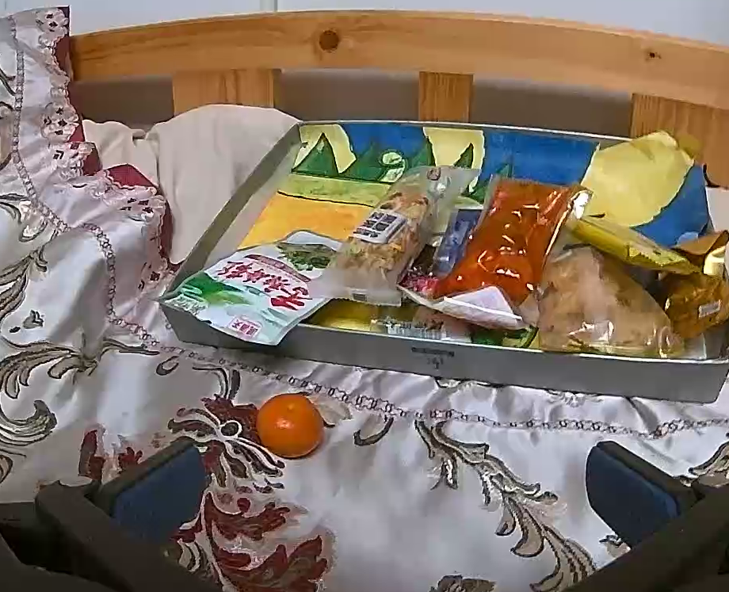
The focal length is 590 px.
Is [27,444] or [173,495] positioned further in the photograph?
[27,444]

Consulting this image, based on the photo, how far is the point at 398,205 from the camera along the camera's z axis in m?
0.383

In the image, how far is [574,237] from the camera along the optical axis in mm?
350

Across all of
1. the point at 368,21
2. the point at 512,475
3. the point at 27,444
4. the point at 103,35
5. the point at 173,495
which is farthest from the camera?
the point at 103,35

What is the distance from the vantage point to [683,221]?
383mm

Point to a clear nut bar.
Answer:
(396, 232)

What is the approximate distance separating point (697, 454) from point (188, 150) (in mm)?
460

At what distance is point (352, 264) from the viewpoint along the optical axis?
1.165 feet

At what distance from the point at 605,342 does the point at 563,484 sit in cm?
8.0

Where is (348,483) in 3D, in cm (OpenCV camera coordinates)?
(-0.8, 8.8, 27.0)

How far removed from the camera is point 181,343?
0.384 metres

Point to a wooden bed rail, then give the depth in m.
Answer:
(467, 43), 0.468 m

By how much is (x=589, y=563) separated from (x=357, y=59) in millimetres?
442

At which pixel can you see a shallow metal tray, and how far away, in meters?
(514,364), 0.311 meters

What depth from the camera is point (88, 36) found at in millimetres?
572

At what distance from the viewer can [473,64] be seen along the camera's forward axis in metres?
0.475

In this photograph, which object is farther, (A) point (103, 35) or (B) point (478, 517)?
(A) point (103, 35)

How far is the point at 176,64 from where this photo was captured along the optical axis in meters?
0.556

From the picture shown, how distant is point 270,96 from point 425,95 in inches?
5.91

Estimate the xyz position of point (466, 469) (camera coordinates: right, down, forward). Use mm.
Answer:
(48, 82, 271)

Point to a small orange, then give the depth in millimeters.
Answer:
(291, 425), 286 millimeters

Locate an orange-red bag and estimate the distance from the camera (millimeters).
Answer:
(504, 250), 341 millimeters
